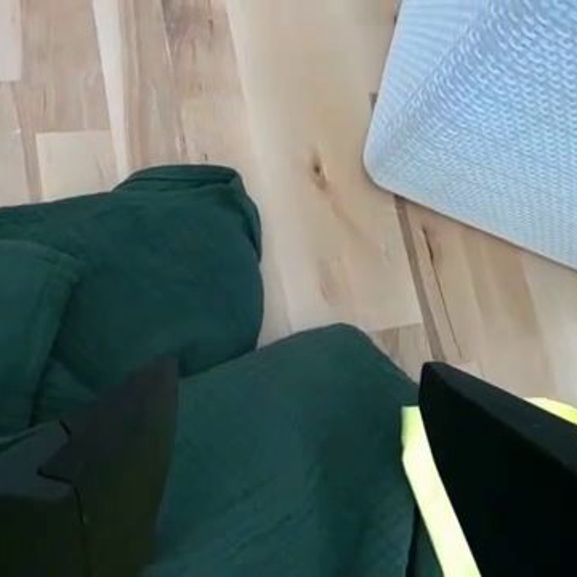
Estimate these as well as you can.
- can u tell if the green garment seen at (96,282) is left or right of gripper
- left
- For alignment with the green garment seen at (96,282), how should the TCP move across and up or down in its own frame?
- left by 3.7 inches and down by 1.5 inches
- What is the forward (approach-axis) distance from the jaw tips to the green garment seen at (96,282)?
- 6.5 inches
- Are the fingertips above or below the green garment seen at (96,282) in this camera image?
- below
